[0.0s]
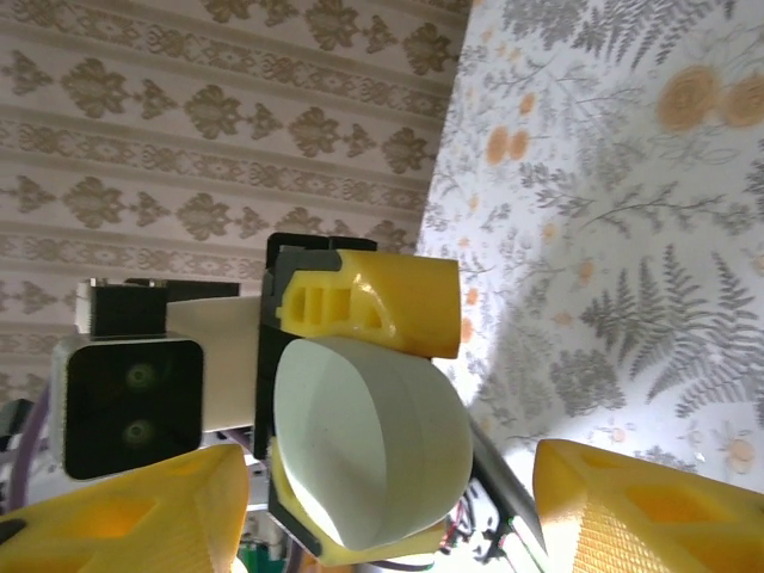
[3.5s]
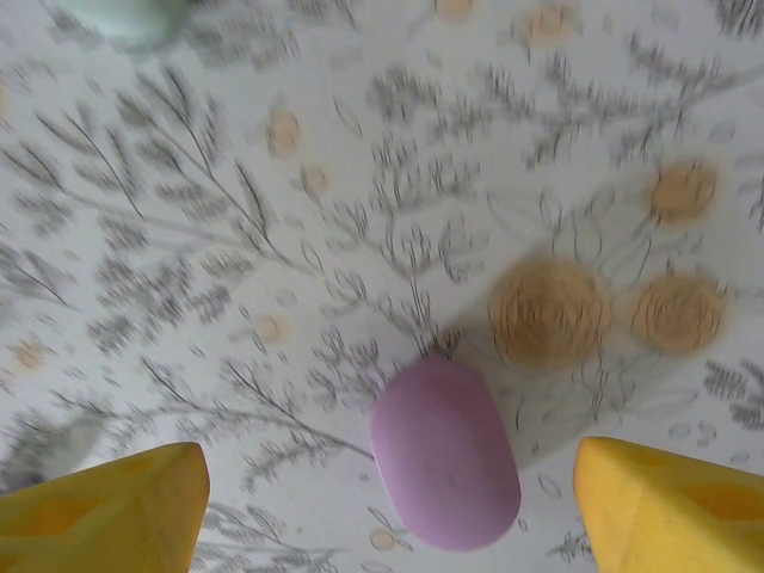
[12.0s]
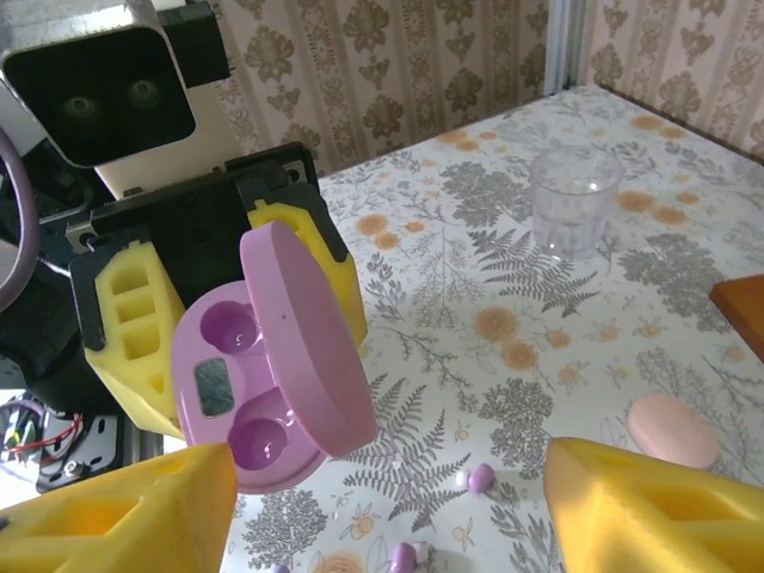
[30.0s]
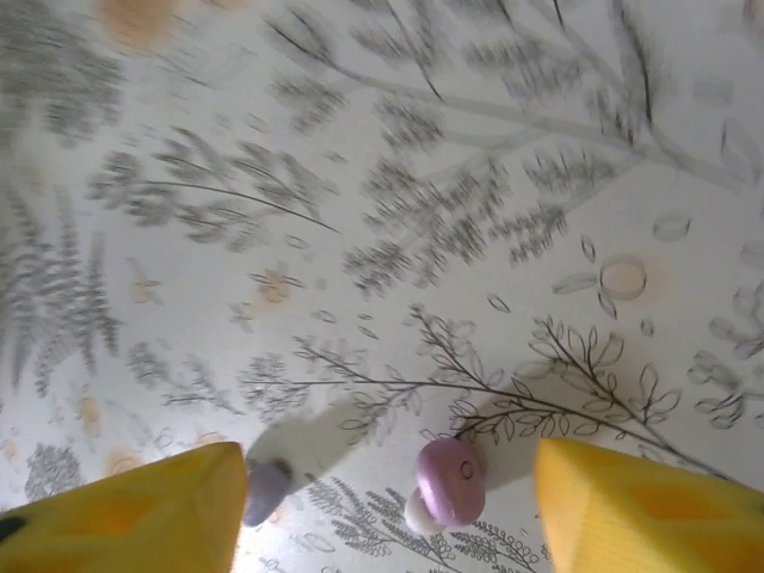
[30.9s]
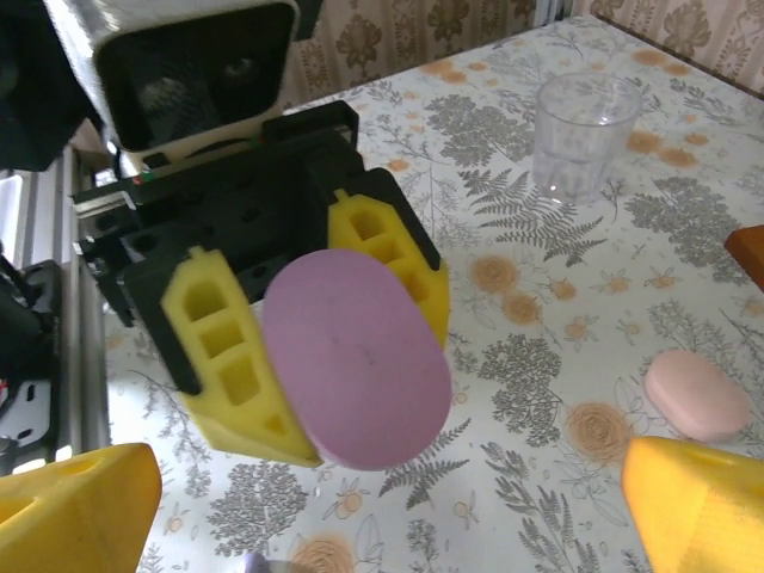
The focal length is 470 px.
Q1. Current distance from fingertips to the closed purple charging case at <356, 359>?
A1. 2.9 cm

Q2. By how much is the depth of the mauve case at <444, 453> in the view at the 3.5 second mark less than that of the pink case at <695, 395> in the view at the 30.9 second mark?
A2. 14.6 cm

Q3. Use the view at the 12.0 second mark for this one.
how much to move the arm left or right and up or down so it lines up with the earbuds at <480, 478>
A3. 6.8 cm right and 19.3 cm down

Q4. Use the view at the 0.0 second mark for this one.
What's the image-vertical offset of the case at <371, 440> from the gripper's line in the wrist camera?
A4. 0.9 cm up

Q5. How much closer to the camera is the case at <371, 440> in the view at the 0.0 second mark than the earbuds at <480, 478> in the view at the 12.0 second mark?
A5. 24.6 cm

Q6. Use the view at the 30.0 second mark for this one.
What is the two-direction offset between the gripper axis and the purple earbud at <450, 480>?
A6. 1.5 cm right and 1.9 cm down

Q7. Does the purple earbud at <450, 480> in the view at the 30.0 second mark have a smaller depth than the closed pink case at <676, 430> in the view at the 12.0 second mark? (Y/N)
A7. Y

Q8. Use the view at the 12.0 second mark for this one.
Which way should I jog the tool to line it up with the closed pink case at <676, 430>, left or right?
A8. right

